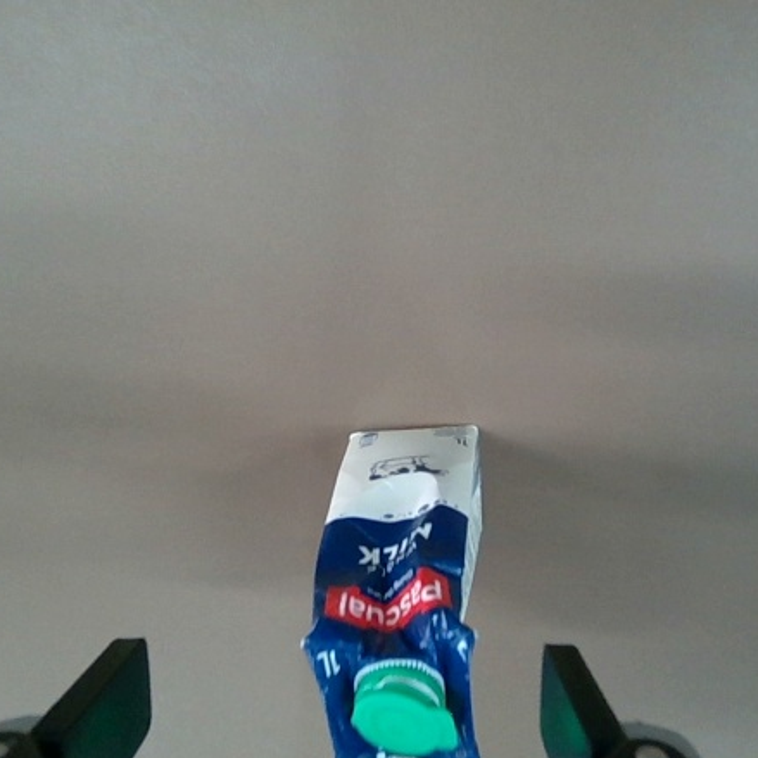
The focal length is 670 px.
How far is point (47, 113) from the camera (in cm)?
34.4
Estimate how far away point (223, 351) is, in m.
0.384
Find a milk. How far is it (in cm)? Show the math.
Location: (403, 637)
Edge pixels: (310, 627), (462, 622)
Apparent size = √((462 − 310)² + (627 − 622)²) = 152 px
Physical size ≈ 5.2 cm
Distance from the camera = focal length × physical size / apparent size = 670 × 5.2 / 152 = 22.9 cm
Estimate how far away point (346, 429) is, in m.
0.395
